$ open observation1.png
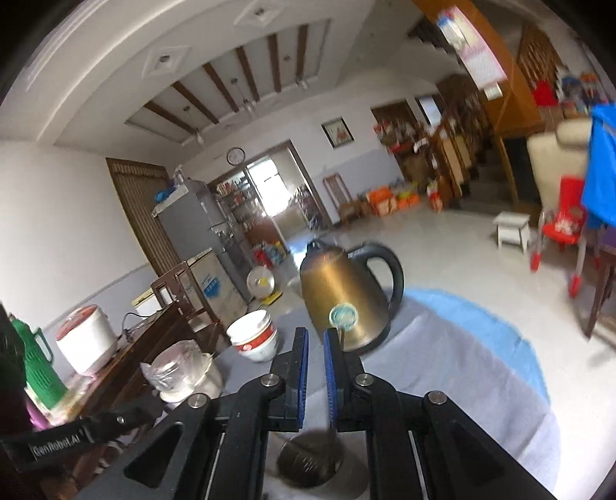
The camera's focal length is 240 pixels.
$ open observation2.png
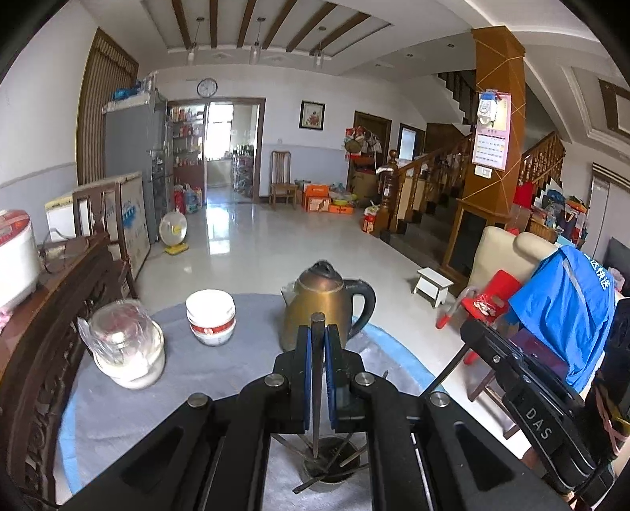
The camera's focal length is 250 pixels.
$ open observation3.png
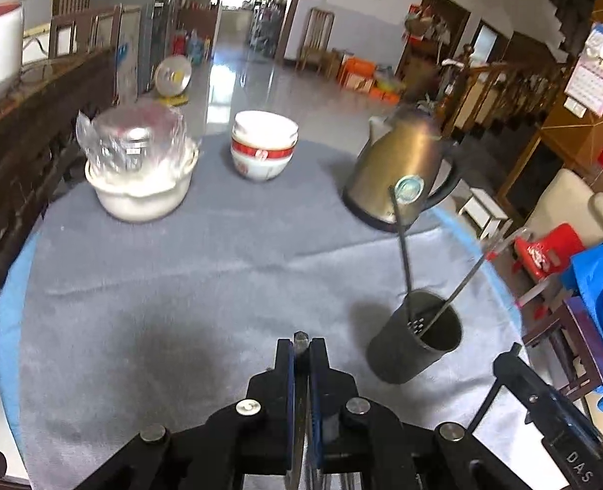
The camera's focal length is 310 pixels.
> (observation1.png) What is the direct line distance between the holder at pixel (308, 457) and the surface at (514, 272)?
Close to 161 centimetres.
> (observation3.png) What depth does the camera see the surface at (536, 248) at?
I'd say 139 centimetres.
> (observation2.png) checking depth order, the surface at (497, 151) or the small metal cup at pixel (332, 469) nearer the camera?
Pretty sure it's the small metal cup at pixel (332, 469).
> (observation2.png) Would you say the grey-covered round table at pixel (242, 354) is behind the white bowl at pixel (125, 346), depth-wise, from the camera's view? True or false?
true
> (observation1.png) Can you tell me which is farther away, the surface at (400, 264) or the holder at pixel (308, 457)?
The surface at (400, 264) is deeper.
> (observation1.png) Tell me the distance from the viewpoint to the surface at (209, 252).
That's 244 centimetres.
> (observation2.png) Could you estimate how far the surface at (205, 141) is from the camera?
Roughly 376 centimetres from the viewpoint.
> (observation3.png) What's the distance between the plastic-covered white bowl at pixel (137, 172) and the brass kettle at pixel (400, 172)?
It's about 40 centimetres.
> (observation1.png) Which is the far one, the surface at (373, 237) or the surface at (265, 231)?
The surface at (265, 231) is the more distant one.
